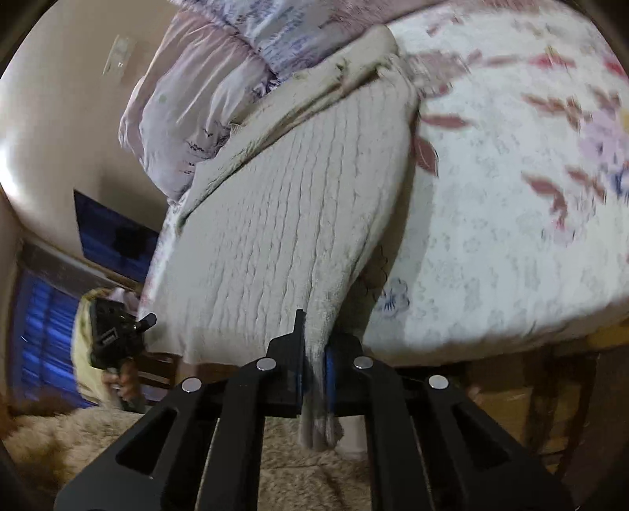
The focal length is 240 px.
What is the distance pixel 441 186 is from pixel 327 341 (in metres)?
0.100

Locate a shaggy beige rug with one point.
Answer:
(299, 480)

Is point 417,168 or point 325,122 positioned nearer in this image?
point 417,168

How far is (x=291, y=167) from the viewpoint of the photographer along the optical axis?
0.226 m

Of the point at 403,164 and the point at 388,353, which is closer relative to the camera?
the point at 388,353

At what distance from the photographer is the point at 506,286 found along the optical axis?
7.7cm

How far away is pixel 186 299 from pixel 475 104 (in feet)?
1.220

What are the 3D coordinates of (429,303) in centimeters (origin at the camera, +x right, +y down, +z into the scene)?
(5.3, 2.2, 10.0)

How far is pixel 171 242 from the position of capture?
519 millimetres

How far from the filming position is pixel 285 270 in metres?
0.172

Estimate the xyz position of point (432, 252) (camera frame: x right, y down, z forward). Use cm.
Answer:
(5.8, -0.1, 10.8)

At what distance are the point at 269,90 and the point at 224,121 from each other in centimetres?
12.1

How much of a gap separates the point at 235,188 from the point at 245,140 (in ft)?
0.406

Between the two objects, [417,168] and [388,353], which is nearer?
[388,353]

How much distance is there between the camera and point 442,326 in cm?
9.2

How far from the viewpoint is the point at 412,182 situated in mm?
131

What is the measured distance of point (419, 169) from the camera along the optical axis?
13.0cm

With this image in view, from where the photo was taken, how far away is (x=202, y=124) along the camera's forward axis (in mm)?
455
